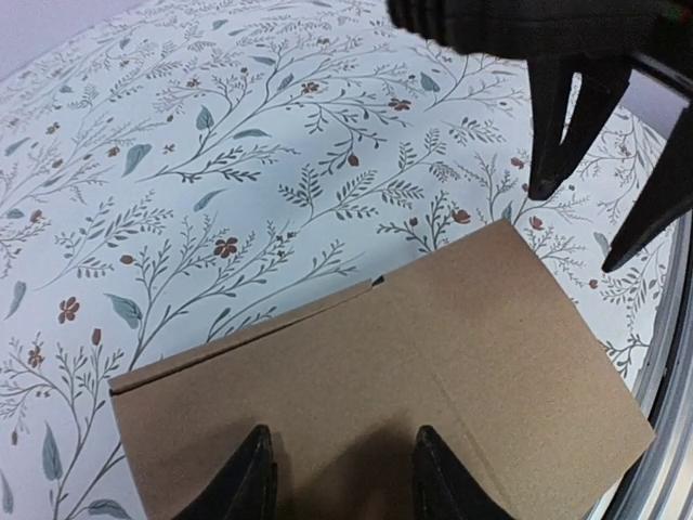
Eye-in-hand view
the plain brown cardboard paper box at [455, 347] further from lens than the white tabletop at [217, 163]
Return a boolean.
false
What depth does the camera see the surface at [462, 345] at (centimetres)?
Roughly 11.2 centimetres from the viewpoint.
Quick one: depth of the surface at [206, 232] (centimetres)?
Depth: 20.6 centimetres.
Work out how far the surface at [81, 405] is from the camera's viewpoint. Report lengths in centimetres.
Approximately 14.7 centimetres.
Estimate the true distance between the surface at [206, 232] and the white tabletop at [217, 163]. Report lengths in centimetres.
Around 5.7 centimetres.
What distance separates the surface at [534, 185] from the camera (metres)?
It's 0.142 metres away.
